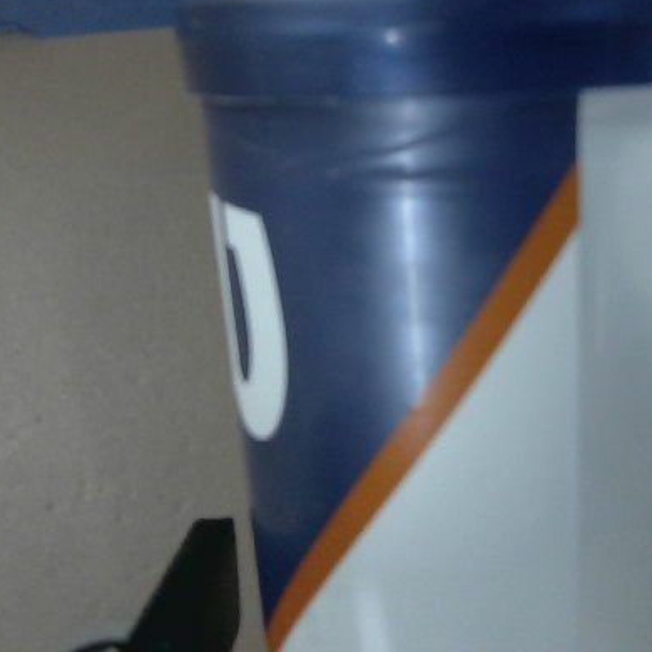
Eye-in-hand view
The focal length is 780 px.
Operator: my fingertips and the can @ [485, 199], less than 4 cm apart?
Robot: no
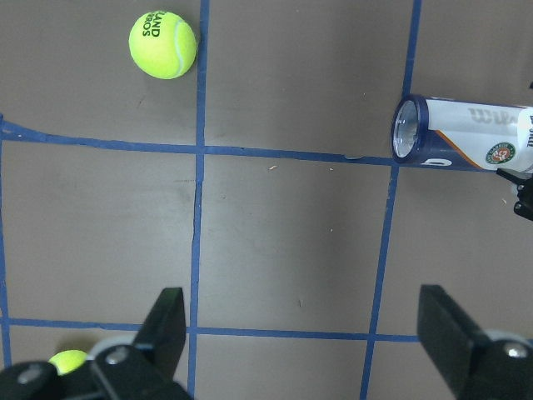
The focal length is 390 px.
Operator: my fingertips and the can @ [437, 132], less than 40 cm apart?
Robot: yes
